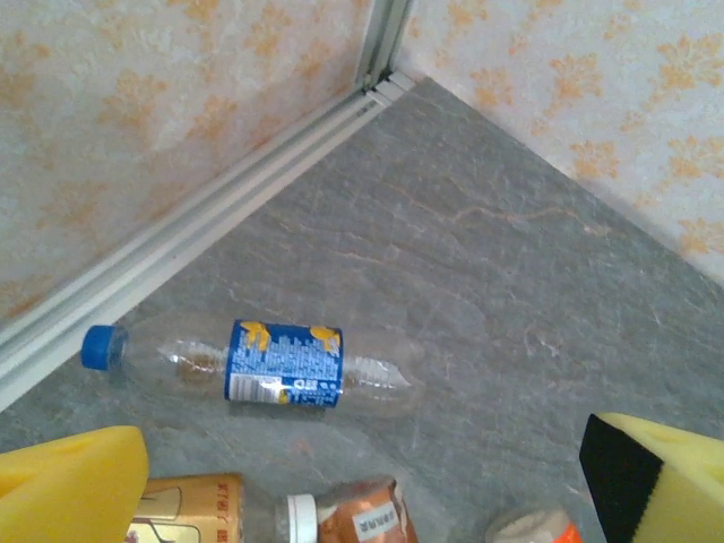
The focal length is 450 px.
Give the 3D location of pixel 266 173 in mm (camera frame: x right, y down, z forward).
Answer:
(-93, -102, 457)

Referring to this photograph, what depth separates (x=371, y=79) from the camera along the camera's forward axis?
22.56 inches

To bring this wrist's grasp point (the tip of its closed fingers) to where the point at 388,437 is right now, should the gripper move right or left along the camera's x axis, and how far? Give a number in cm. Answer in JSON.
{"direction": "right", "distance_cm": 2.4}

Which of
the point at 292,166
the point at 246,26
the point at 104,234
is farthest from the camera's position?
the point at 292,166

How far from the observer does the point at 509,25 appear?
1.526ft

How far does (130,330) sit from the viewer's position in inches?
12.11

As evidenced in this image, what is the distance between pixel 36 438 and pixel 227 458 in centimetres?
12.6

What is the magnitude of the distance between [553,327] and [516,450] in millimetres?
127

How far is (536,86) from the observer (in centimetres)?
48.7

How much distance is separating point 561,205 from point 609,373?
0.638 ft

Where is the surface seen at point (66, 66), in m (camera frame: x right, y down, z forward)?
(-0.179, -0.127, 0.271)

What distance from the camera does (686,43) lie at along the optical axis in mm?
386

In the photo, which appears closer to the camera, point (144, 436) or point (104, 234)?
point (144, 436)

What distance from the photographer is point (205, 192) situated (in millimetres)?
456

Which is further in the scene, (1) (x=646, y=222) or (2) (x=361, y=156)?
(1) (x=646, y=222)

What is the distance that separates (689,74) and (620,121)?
6.9 cm

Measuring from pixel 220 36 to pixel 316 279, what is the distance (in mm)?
214

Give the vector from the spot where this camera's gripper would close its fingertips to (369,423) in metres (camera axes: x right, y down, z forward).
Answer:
(0.009, 0.083, 0.253)

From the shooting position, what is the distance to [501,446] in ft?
1.19

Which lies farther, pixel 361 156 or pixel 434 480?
pixel 361 156

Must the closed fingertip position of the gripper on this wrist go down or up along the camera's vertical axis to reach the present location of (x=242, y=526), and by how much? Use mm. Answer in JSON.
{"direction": "down", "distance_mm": 107}

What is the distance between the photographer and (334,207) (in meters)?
0.44

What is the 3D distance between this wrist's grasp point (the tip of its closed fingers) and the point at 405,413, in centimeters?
25.4

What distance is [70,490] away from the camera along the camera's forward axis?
0.240 ft

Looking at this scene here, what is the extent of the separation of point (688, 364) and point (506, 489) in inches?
9.66

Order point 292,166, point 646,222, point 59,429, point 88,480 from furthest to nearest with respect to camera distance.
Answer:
point 646,222 → point 292,166 → point 59,429 → point 88,480

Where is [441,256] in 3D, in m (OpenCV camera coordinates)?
(0.083, -0.016, 0.437)
